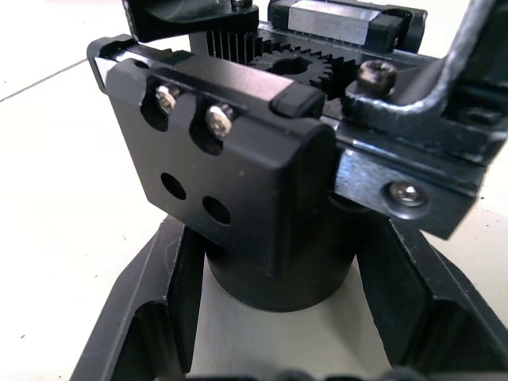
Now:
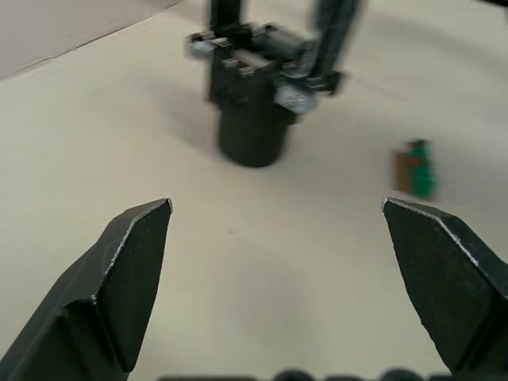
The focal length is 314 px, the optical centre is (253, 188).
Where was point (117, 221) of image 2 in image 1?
on the gripper
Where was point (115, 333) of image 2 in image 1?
on the gripper
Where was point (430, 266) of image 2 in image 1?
on the gripper
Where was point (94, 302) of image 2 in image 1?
on the gripper
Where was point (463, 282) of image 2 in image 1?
on the gripper
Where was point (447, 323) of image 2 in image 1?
on the gripper
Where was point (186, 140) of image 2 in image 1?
hidden
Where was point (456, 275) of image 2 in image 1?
on the gripper
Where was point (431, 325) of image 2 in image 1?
on the gripper
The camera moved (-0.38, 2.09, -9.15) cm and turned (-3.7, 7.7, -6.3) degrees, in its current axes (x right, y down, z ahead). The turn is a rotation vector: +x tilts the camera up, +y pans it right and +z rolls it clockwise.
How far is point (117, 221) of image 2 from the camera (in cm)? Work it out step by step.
Same point in image 1: it moves with the camera, so can't triangulate
Estimated depth: about 7.4 cm
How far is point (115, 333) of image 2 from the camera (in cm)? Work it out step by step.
Same point in image 1: it moves with the camera, so can't triangulate
Estimated depth: about 6.3 cm
